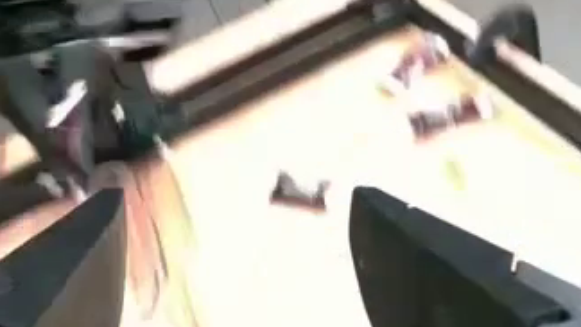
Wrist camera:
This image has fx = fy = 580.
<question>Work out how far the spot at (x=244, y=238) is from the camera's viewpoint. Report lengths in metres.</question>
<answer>I'd say 0.525m.</answer>
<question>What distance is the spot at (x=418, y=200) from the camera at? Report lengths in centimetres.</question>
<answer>Estimated at 50.1cm.</answer>
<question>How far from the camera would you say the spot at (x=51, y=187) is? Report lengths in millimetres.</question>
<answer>I'd estimate 634mm.</answer>
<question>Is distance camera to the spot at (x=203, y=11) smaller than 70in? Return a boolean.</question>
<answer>False</answer>
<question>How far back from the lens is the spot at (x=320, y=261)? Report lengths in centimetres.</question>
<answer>The depth is 48.7cm.</answer>
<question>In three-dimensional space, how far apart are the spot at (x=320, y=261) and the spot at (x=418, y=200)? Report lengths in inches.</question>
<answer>Approximately 3.7in.</answer>
